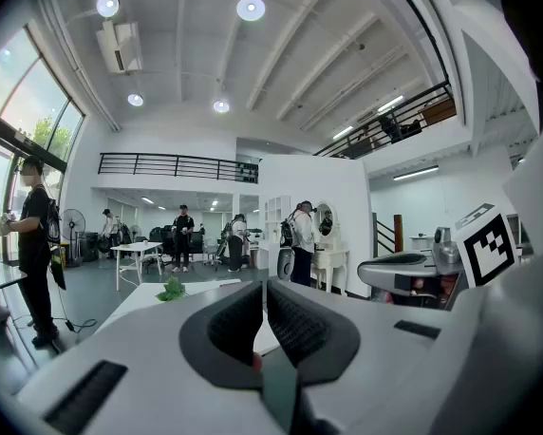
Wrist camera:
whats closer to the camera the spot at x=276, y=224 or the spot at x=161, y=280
spot at x=161, y=280
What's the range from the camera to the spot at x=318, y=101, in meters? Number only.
4.89
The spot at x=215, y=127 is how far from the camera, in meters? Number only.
4.97
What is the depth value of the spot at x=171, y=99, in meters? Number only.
3.68
